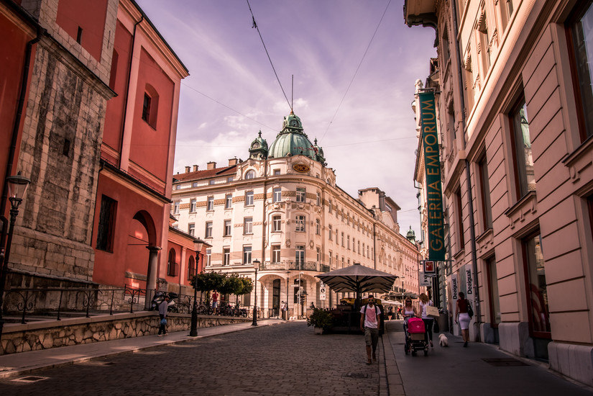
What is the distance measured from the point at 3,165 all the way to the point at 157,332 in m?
8.58

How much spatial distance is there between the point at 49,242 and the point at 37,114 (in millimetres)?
4073

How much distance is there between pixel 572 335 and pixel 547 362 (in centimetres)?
200

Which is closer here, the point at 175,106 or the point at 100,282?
the point at 100,282

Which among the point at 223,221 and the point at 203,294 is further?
the point at 223,221

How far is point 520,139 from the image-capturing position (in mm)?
11070

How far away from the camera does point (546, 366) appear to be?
8586 mm

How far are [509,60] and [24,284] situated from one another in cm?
1409

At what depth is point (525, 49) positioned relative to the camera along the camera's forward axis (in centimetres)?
956

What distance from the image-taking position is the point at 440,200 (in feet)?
70.1

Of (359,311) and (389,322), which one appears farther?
(389,322)

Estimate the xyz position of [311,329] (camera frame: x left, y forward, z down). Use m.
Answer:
(-0.82, 24.81, 7.15)

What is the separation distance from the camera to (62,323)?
39.3ft

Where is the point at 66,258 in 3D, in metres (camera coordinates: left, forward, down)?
(7.66, 15.15, 2.00)

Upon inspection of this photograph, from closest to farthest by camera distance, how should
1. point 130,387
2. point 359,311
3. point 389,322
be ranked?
point 130,387
point 359,311
point 389,322

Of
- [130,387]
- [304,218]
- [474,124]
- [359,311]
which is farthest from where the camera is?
[304,218]

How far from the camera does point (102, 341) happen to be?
1402cm

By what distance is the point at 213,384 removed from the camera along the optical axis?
7711mm

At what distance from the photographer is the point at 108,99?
1848 centimetres

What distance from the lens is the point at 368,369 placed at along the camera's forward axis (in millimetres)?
9766

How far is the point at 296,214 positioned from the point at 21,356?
42.1 m

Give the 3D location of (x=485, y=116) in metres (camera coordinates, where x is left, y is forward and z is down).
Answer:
(-5.36, 12.90, -2.31)

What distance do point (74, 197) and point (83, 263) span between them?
2.33 m
